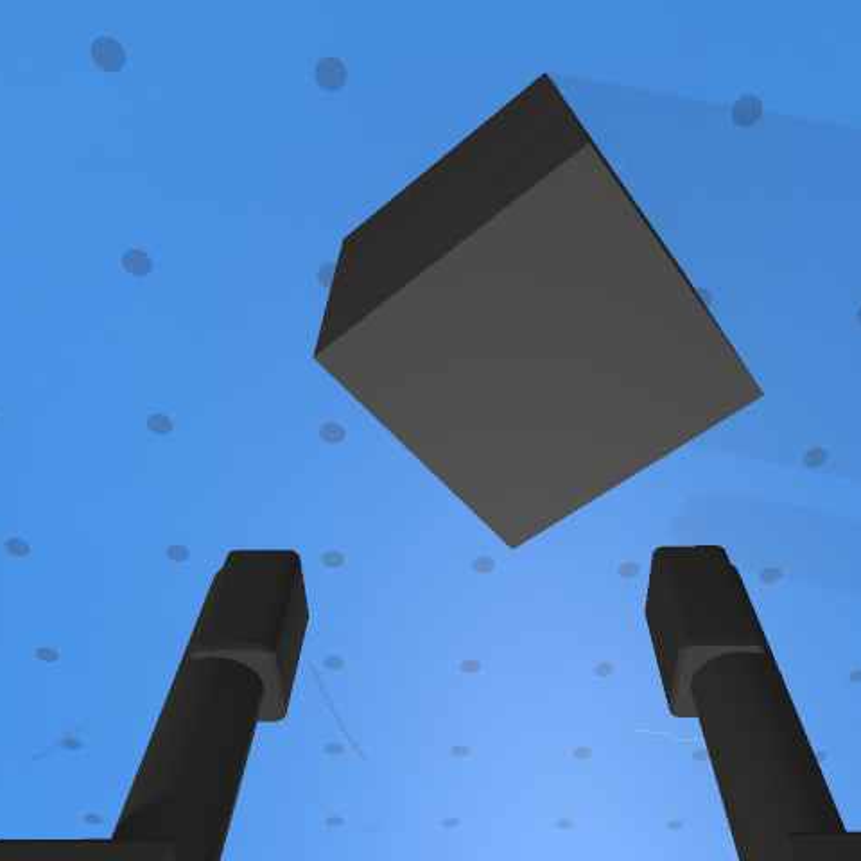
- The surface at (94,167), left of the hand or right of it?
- Left!
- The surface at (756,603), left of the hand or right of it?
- Right!
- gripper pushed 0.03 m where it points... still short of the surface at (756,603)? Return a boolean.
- True
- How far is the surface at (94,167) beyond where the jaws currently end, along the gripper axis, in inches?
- 1.4 in forward.
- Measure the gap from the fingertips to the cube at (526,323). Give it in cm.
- Looks like 4.0 cm.
